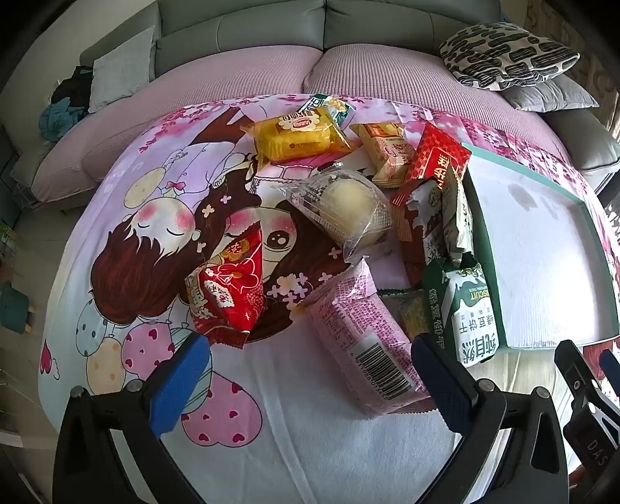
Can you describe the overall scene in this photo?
A table covered with a cartoon-print cloth holds a scattering of packaged snacks and a shallow white tray or lid with a green rim. Behind it is a grey-green sofa with pinkish striped seats and a few pillows. Dark gripper fingers with blue pads reach in from the bottom of the view.
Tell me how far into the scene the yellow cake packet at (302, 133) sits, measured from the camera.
Estimated at 0.211 m.
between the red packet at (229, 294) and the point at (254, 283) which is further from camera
That would be the point at (254, 283).
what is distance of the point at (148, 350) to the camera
It's 0.162 m away.
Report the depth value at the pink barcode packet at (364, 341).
I'd estimate 0.118 m.
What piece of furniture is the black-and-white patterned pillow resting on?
The sofa
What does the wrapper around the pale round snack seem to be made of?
Clear plastic
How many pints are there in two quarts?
Four pints
